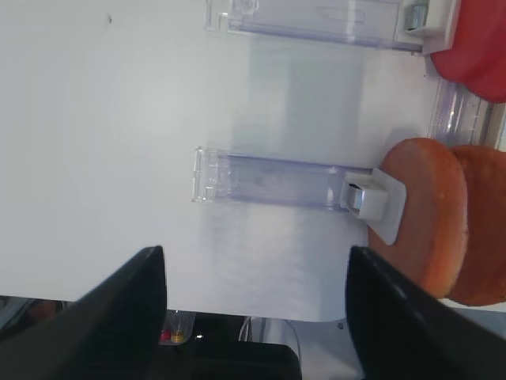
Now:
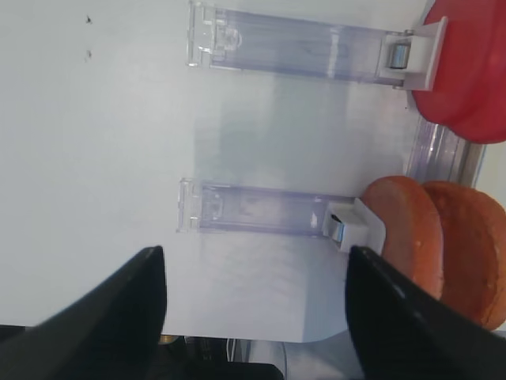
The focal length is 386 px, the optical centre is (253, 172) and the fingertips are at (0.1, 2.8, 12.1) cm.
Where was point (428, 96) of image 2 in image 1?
[448, 55]
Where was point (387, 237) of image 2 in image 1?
[408, 198]
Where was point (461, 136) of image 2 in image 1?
[481, 97]
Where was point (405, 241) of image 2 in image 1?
[428, 197]
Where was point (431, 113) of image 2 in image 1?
[450, 73]
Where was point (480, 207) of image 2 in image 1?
[503, 165]
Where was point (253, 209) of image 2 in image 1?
[269, 180]
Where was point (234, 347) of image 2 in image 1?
[248, 326]
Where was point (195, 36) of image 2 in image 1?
[213, 1]
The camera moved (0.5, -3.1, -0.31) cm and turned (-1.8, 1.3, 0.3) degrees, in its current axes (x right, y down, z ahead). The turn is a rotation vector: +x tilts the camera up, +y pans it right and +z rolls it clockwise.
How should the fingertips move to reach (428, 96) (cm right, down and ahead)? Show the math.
Same point in image 1: (448, 55)
Lens distortion: small
Without the rotation = (448, 55) rotated by (1.8, -1.3, -0.3) degrees = (438, 42)
Parallax in y = 42 - 96 = -54 px
Pixels from centre = 42 - 172 = -130 px
Depth = (focal length * move down - pixels from centre * move ahead) / parallax = (386 * (-3.1) - (-130) * (-0.31)) / (-54) = (-1196.6 - 40.3) / (-54) = -1236.9 / (-54) = 22.9 cm
Right of the camera = (x - centre x) * depth / focal length = (428 - 253) * 22.9 / 386 = 10.4 cm
Down from the camera = (y - centre y) * depth / focal length = (96 - 172) * 22.9 / 386 = -4.5 cm
Offset = (right, down, depth) - fingertips = (10.4, -4.5, 22.9) - (0.1, 2.8, 12.1) = (10.3, -7.3, 10.8) cm
Would the fingertips close on that exact spot? no
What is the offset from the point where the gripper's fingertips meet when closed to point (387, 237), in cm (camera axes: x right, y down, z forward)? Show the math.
Same point in image 1: (408, 198)
Lens distortion: small
Without the rotation = (408, 198) rotated by (1.8, -1.3, -0.3) degrees = (398, 185)
Parallax in y = 185 - 237 = -52 px
Pixels from centre = 185 - 172 = 13 px
Depth = (focal length * move down - pixels from centre * move ahead) / parallax = (386 * (-3.1) - 13 * (-0.31)) / (-52) = (-1196.6 - (-4.03)) / (-52) = -1192.57 / (-52) = 22.9 cm
Right of the camera = (x - centre x) * depth / focal length = (387 - 253) * 22.9 / 386 = 7.9 cm
Down from the camera = (y - centre y) * depth / focal length = (237 - 172) * 22.9 / 386 = 3.9 cm
Offset = (right, down, depth) - fingertips = (7.9, 3.9, 22.9) - (0.1, 2.8, 12.1) = (7.8, 1.1, 10.8) cm
Would the fingertips close on that exact spot? no
